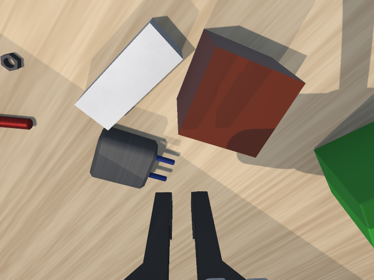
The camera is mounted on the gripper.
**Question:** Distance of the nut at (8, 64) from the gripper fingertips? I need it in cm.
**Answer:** 14.2 cm

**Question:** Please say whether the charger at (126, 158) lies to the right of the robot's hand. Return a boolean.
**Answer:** False

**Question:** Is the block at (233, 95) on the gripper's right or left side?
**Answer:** Right

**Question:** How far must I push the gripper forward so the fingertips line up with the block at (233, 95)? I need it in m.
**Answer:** 0.031 m

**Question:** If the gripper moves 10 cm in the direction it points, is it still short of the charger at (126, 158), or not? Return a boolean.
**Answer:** False

